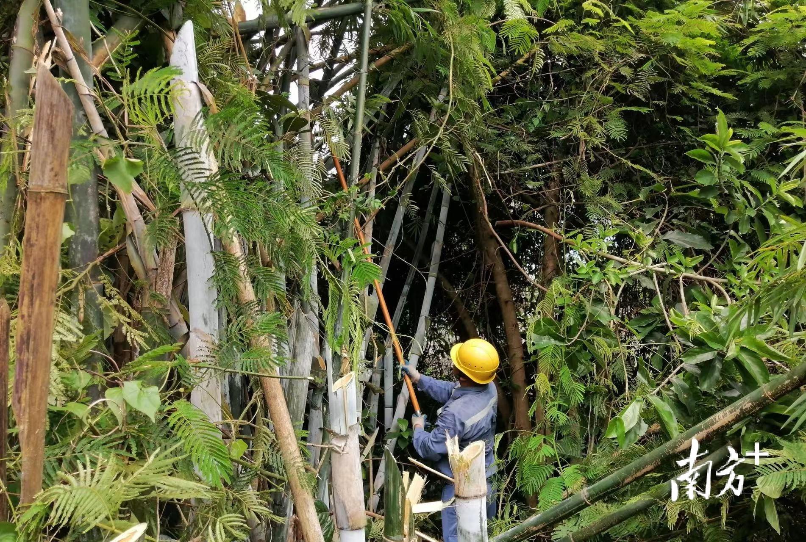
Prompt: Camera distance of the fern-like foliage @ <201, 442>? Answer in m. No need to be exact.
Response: ~2.2 metres

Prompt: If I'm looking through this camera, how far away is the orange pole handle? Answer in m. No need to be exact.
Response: ~4.4 metres

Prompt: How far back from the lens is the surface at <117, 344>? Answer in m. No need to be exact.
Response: ~2.6 metres

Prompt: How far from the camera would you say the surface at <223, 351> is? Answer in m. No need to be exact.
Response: ~2.5 metres

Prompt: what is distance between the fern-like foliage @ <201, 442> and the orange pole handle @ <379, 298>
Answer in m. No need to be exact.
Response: ~2.2 metres

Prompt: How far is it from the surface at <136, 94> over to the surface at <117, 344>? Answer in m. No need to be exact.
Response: ~0.8 metres

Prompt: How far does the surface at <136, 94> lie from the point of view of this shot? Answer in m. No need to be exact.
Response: ~2.3 metres

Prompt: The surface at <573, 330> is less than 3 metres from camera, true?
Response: No

